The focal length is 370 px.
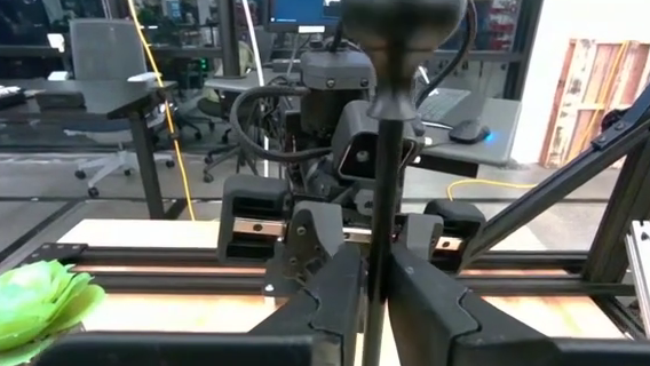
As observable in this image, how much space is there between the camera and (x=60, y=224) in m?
2.21

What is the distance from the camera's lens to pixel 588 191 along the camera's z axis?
2598 millimetres

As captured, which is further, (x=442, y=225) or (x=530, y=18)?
(x=530, y=18)

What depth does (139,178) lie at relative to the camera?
2821 mm

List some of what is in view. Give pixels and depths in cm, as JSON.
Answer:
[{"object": "black candle stick holder", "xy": [388, 121], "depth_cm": 8.3}]

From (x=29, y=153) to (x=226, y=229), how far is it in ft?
12.23

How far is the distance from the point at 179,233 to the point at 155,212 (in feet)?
5.61

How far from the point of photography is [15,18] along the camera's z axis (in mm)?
2926

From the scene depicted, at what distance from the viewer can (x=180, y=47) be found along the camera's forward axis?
292.6 cm

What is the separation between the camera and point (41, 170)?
2.94 metres

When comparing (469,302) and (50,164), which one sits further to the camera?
(50,164)

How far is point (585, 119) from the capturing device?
2991 mm

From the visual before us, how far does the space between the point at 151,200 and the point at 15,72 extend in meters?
1.93

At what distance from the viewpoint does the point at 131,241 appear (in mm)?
556

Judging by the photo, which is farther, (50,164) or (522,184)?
(50,164)

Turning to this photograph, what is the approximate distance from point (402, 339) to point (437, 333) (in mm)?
24

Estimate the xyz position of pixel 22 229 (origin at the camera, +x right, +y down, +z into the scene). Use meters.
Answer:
(-1.748, 0.269, 2.166)

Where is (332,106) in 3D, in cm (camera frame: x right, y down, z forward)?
(0.6, -5.9, 29.3)
